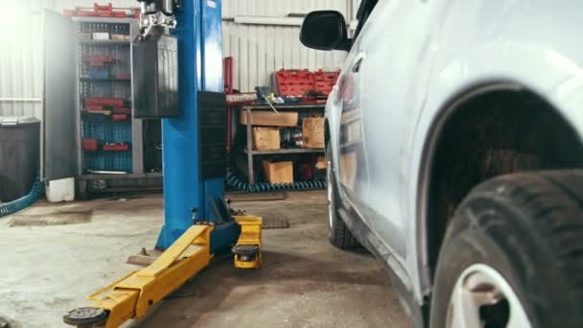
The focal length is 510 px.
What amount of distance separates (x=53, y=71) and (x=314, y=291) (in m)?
5.05

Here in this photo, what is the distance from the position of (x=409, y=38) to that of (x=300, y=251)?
2.42m

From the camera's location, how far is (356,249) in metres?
3.59

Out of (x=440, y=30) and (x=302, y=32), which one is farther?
(x=302, y=32)

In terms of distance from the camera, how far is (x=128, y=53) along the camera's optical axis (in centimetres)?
689

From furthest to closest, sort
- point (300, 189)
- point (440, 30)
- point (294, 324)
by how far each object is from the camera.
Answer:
point (300, 189) → point (294, 324) → point (440, 30)

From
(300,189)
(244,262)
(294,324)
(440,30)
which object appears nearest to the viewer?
(440,30)

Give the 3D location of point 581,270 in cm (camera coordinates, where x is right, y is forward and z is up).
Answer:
(38, 67, -14)

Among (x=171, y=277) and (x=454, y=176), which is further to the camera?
(x=171, y=277)

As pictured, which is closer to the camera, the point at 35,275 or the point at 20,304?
the point at 20,304

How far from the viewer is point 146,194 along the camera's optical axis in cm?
694

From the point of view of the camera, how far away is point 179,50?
322cm

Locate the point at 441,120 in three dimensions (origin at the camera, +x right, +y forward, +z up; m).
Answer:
(0.32, 1.11, 0.09)

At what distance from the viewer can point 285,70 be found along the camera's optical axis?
785 cm

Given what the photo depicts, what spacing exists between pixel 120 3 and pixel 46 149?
2709 millimetres

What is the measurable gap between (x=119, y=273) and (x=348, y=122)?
1838 millimetres

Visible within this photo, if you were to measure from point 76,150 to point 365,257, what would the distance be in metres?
4.69

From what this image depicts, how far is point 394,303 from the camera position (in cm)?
254

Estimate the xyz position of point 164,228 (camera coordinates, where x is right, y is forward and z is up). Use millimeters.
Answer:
(-843, 3406, -430)

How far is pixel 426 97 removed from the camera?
118 centimetres

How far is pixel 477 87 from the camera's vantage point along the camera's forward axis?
940mm

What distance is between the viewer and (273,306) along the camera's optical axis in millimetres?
2521

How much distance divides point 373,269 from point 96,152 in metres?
4.93
